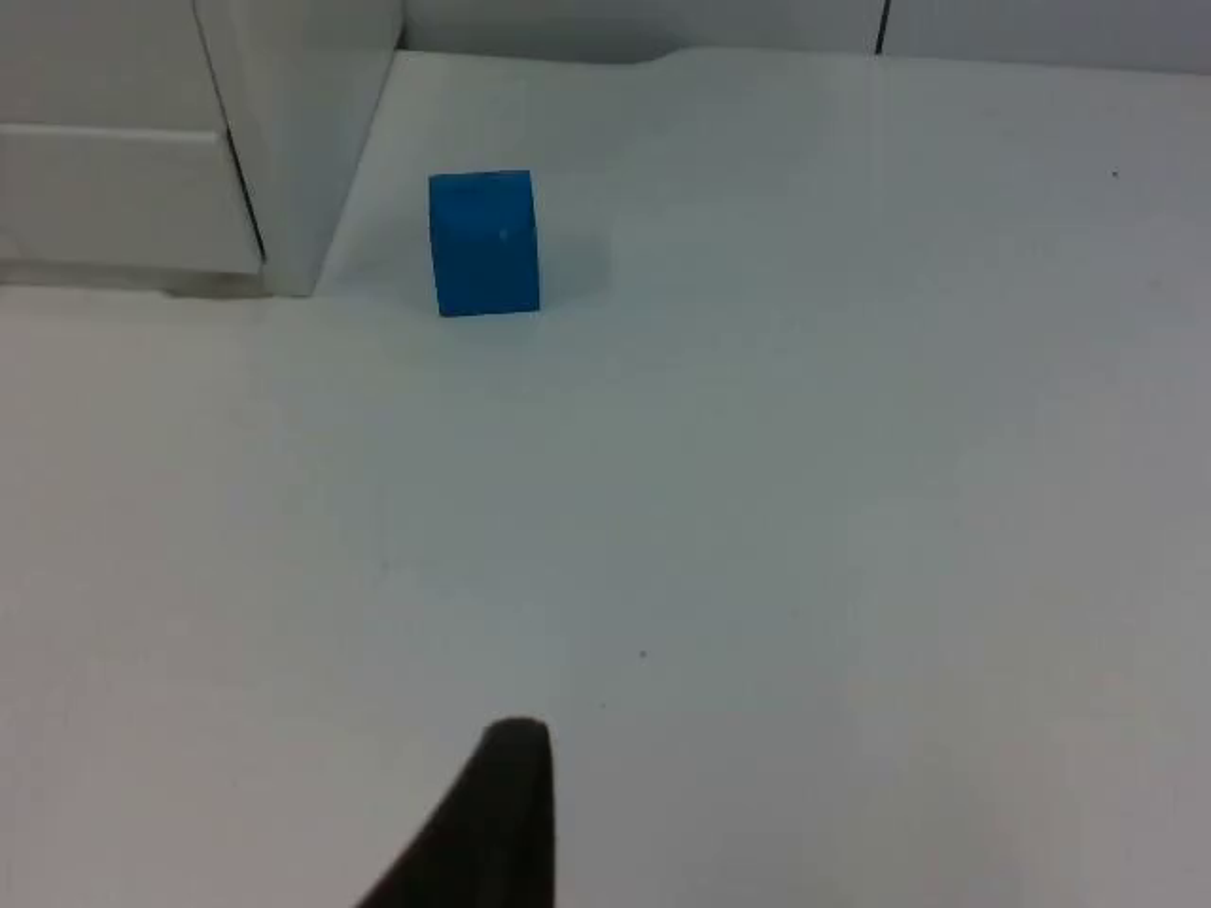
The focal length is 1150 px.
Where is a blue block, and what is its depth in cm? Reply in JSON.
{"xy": [481, 212], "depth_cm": 52.6}
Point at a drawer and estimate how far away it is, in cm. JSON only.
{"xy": [89, 197], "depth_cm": 51.9}
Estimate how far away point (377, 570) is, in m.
0.465
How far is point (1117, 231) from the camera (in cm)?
61.5
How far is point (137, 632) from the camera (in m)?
0.445
